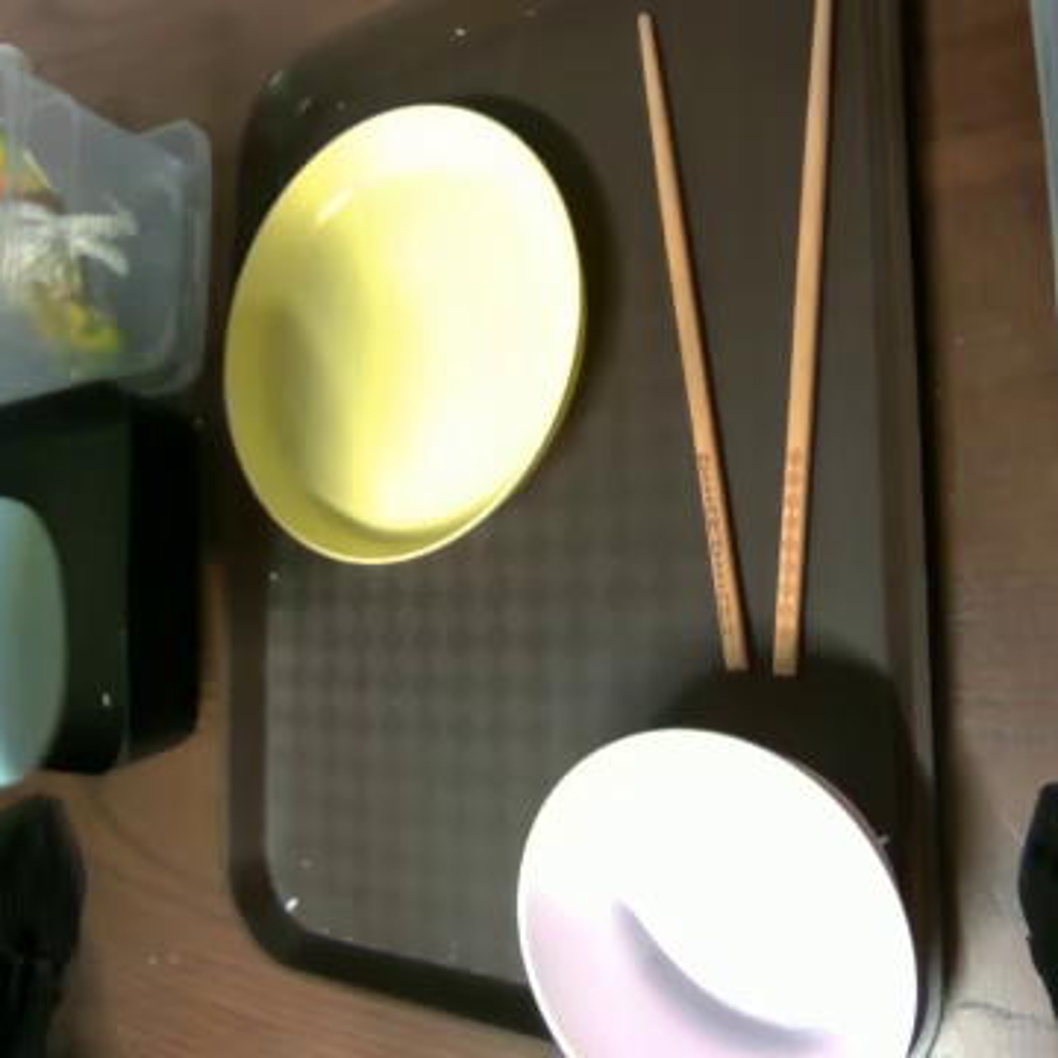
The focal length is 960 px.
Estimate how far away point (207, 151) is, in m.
0.479
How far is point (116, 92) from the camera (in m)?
0.528
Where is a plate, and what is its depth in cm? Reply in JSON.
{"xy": [407, 312], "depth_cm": 39.9}
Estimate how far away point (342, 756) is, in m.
0.406
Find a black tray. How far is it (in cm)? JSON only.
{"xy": [439, 674], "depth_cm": 38.2}
